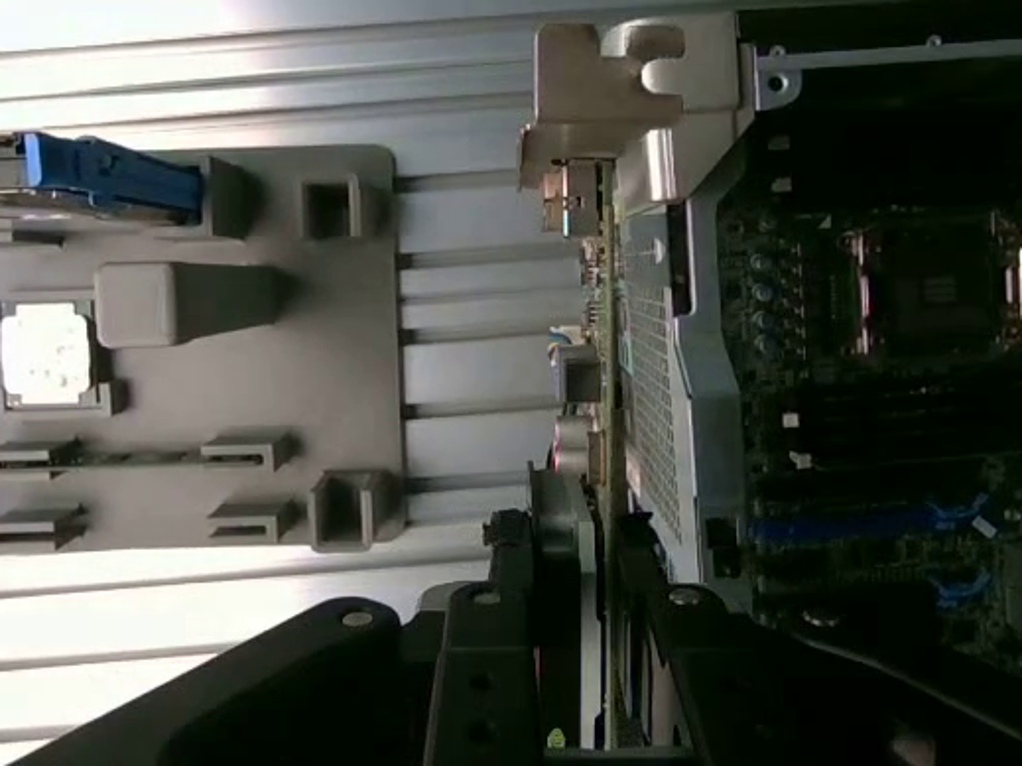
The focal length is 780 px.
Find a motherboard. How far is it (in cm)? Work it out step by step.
Pixel: (940, 278)
Opposite edges: (939, 109), (939, 629)
Apparent size = 629 − 109 = 520 px
Physical size ≈ 26.9 cm
Depth = focal length × physical size ÷ apparent size = 780 × 26.9 ÷ 520 = 40.4 cm
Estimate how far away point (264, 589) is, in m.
0.414
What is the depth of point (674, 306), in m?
0.258
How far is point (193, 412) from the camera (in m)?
0.402
